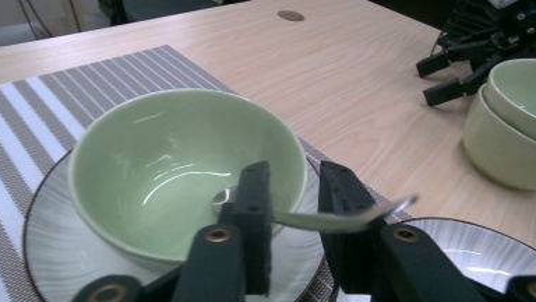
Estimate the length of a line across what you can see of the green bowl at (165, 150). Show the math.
True size ≈ 12.1 cm
Edge pixels: (80, 215), (284, 123)
Size in pixels = √((284 - 80)² + (215 - 123)²) = 224 px
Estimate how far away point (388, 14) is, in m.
0.619
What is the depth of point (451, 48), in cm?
41.1
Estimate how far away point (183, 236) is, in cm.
20.2
